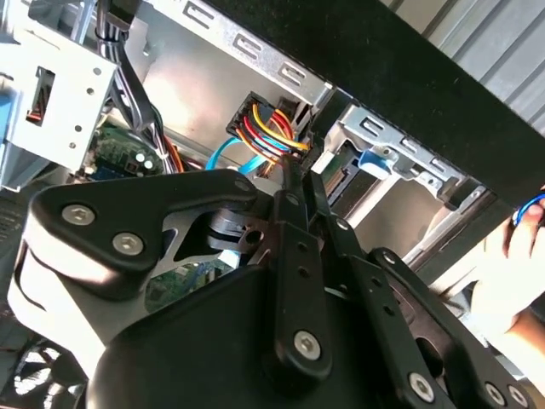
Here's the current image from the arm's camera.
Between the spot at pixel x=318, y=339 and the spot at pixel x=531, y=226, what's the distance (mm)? 403
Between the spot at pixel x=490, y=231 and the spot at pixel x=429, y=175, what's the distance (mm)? 51
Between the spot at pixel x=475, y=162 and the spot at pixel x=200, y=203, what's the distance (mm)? 145
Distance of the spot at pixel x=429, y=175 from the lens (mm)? 190
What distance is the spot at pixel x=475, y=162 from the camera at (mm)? 170
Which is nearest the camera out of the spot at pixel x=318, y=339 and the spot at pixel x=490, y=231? spot at pixel x=318, y=339
